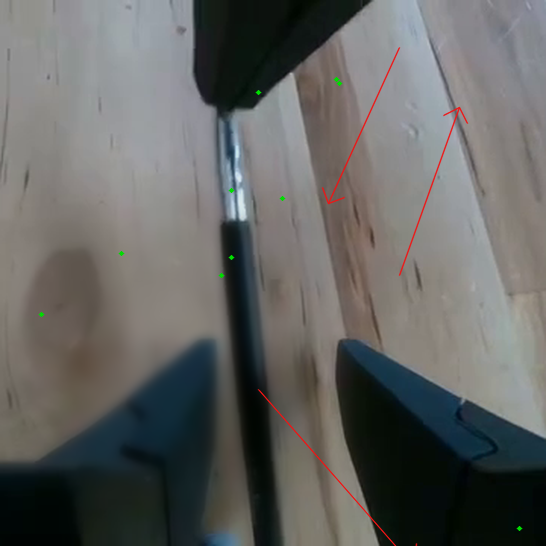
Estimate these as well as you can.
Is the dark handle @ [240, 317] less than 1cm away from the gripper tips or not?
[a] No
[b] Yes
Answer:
a
